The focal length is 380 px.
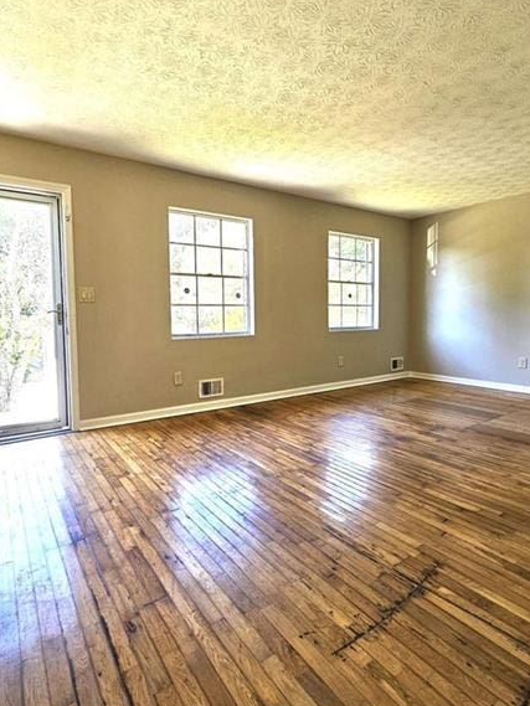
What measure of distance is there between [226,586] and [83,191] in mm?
3453

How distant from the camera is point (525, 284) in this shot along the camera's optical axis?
4955 millimetres

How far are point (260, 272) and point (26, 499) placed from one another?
10.8 feet

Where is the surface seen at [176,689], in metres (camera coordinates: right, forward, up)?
(-0.25, 1.10, -0.94)

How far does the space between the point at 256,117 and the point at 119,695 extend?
10.8 feet

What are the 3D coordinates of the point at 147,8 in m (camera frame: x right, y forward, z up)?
(-0.57, 1.78, 1.66)

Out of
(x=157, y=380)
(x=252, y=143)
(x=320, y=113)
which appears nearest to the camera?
(x=320, y=113)

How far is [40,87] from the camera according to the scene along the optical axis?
2.45 meters

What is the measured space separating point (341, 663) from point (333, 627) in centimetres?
14

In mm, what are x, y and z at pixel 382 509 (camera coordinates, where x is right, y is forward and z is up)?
(640, 2104, -844)

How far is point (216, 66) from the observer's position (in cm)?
224

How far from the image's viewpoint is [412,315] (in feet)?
20.8

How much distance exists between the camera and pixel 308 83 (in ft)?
7.90

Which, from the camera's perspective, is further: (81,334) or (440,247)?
(440,247)

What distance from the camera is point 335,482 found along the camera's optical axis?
2464mm

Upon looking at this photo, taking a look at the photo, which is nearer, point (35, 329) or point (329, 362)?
point (35, 329)

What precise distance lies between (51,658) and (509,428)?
375 centimetres

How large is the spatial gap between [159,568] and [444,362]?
5.43m

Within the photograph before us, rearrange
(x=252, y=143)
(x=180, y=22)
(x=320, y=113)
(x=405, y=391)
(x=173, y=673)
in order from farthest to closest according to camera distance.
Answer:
(x=405, y=391) → (x=252, y=143) → (x=320, y=113) → (x=180, y=22) → (x=173, y=673)

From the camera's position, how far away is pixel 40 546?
180 cm

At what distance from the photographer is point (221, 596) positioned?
1.47m

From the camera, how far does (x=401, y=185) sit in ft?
14.9
